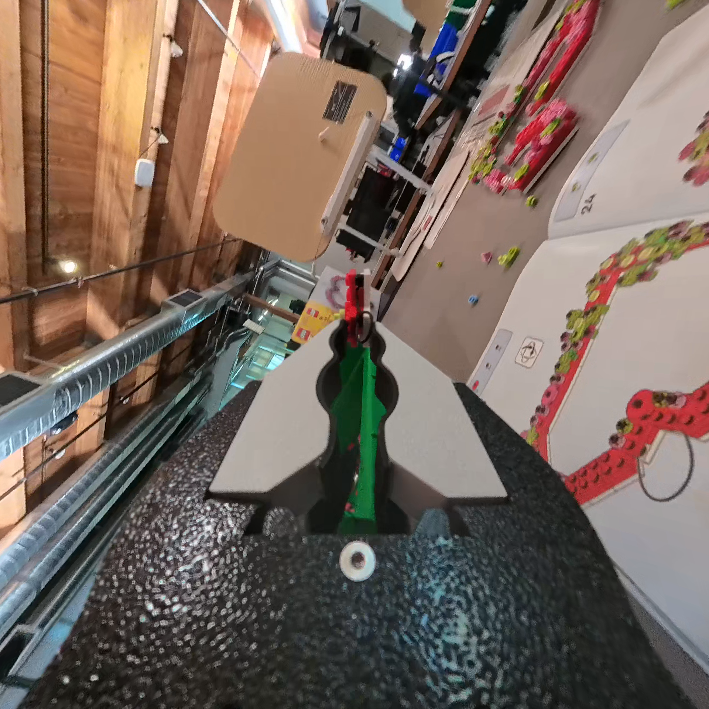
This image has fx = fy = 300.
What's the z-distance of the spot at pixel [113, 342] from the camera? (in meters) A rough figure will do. Somewhere near 3.21 meters.
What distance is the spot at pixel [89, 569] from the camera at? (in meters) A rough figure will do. I'd estimate 4.74 meters.
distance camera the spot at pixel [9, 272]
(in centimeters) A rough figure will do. It's about 219 centimeters away.
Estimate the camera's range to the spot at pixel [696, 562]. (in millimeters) The spot at pixel [696, 562] sits about 79 millimeters away.
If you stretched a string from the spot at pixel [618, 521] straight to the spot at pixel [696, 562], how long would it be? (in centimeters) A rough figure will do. Looks like 2 centimeters.
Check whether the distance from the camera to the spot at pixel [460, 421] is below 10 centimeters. Yes.
